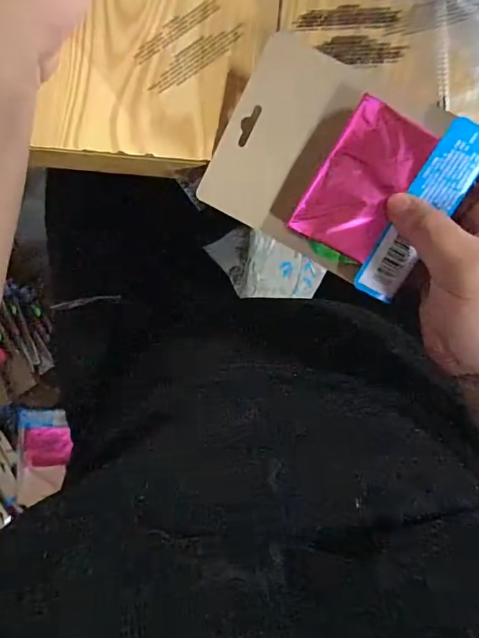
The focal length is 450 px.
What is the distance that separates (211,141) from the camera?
0.301 metres

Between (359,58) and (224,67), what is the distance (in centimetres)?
9.2

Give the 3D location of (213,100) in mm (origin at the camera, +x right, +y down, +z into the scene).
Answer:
(-18, -149, 302)

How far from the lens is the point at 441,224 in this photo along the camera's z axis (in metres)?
0.252

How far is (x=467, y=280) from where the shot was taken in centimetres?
24.5

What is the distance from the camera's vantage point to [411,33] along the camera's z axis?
29.9cm

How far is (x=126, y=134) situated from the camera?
302 mm

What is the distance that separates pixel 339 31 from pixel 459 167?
0.130 meters

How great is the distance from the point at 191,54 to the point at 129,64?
4.3 cm

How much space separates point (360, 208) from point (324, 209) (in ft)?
0.073

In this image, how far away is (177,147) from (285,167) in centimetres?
7.5

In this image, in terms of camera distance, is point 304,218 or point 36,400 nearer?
point 304,218

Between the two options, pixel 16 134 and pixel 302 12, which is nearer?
pixel 16 134

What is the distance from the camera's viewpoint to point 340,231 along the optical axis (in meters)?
0.287

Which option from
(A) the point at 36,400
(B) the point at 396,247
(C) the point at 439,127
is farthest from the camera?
(A) the point at 36,400

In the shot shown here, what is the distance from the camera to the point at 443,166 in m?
0.261

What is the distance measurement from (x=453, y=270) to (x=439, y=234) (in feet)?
0.071

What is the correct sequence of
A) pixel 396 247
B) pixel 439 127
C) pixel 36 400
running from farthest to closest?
1. pixel 36 400
2. pixel 396 247
3. pixel 439 127

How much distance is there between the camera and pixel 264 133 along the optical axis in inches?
11.53

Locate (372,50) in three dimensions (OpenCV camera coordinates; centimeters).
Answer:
(9.0, -18.1, 30.0)

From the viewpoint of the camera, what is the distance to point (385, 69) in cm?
29.7

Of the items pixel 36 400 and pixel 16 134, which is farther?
pixel 36 400

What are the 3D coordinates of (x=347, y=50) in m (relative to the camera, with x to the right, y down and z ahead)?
(0.073, -0.181, 0.299)
